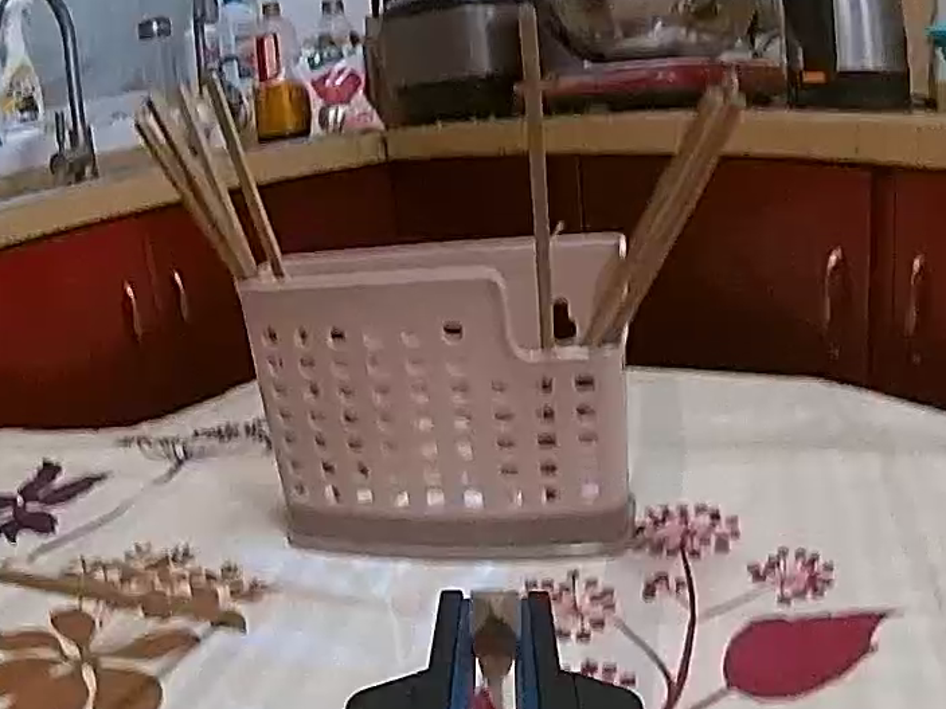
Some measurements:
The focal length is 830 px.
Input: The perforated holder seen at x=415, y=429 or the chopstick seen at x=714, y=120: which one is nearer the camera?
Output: I'd say the chopstick.
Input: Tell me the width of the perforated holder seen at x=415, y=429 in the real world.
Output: I'd estimate 0.180 m.
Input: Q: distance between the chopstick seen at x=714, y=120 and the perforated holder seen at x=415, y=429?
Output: approx 0.200 m
